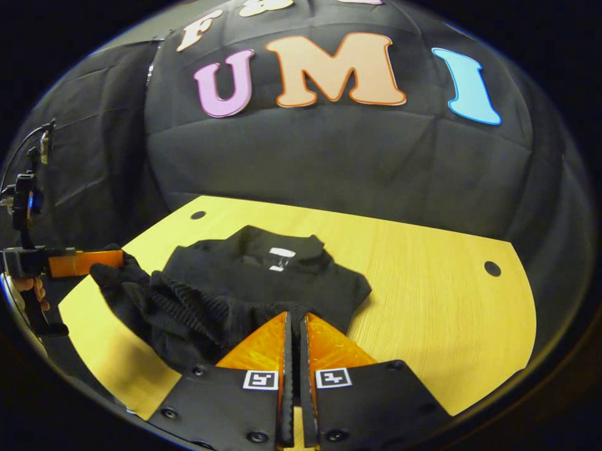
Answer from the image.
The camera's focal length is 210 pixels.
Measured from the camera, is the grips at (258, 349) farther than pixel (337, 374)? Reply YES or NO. YES
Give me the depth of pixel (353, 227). 0.509 meters
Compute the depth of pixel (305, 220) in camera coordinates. 0.547 meters
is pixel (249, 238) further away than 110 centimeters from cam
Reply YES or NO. NO
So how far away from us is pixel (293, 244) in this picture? 0.416 meters
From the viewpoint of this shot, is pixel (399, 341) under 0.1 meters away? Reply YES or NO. NO
